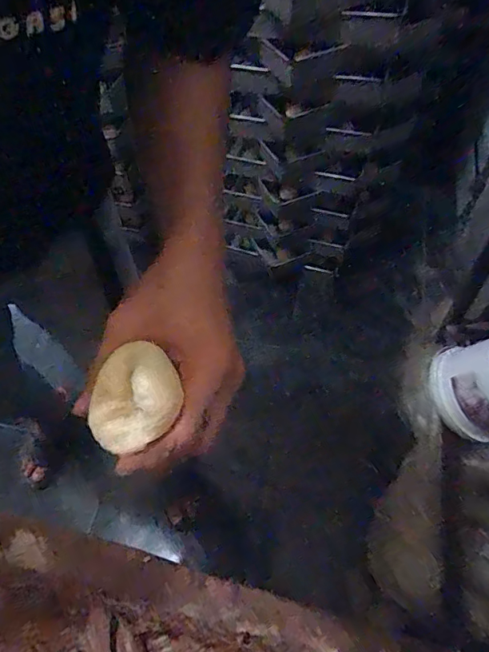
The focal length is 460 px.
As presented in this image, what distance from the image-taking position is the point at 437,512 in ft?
3.488

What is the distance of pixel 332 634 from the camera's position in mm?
386

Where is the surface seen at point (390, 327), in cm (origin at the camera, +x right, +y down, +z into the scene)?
(47.2, 0.4, 149.3)

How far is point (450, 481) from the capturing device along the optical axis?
41.82 inches

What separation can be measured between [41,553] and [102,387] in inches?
9.97

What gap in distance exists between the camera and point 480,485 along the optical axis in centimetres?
99.7

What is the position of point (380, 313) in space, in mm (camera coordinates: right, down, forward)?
(447, -41, 1516)

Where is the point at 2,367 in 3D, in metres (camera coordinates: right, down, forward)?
(-0.271, 0.046, 0.518)

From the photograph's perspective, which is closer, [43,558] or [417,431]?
[43,558]

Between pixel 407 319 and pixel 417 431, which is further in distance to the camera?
pixel 407 319

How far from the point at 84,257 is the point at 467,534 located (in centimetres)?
97.7

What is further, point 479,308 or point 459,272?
point 459,272

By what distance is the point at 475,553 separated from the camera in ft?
3.206

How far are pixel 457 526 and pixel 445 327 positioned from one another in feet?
1.783

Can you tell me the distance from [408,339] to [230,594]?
117.9 cm

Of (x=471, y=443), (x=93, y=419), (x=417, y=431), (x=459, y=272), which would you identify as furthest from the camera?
(x=459, y=272)

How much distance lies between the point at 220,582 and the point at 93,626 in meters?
0.110

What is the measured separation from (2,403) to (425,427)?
980mm

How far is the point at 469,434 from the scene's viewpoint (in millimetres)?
1021

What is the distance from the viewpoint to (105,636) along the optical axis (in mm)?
344

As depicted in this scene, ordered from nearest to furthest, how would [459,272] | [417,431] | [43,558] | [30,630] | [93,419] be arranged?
[93,419] → [30,630] → [43,558] → [417,431] → [459,272]

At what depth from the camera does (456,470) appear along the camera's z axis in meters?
1.056

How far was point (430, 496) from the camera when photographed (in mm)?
1088
